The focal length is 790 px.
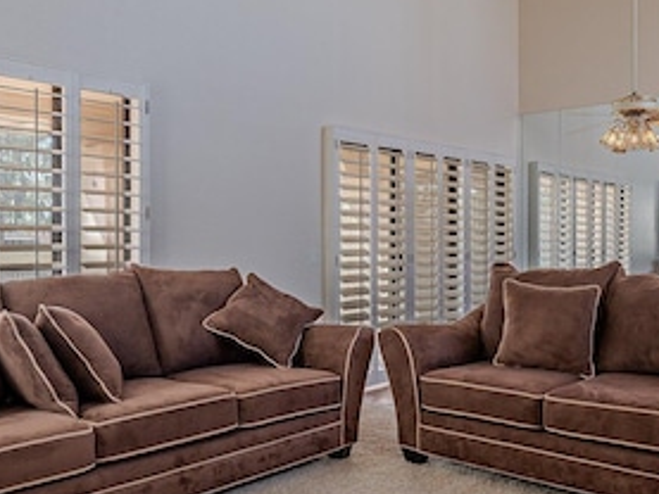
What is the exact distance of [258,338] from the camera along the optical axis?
13.5 feet

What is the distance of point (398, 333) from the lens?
408cm

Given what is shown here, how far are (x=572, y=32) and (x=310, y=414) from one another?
4.89 m

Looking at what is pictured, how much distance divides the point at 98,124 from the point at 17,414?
191 cm

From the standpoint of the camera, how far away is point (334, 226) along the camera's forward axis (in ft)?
18.5

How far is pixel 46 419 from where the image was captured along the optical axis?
116 inches

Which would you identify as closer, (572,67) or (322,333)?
(322,333)

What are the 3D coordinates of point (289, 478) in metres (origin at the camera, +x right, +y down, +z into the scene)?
(-0.19, 1.11, 3.78)

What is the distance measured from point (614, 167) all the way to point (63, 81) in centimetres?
509

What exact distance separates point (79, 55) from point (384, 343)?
7.35ft

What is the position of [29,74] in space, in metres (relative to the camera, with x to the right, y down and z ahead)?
(-1.51, -0.87, 4.06)

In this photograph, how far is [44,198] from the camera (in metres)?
4.15

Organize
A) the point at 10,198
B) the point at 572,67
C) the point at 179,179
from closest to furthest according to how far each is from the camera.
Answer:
the point at 10,198
the point at 179,179
the point at 572,67

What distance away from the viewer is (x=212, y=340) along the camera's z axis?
13.6 ft

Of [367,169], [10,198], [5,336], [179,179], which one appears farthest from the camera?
[367,169]

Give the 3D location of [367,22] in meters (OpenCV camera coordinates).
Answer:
(0.29, -1.69, 5.97)

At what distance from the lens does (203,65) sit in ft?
16.1

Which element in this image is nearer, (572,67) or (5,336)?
(5,336)

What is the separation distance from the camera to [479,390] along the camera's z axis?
3729 mm

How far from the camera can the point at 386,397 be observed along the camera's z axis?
19.2 feet

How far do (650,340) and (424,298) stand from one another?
268 centimetres

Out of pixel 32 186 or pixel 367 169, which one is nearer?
pixel 32 186

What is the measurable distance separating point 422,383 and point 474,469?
0.49 m
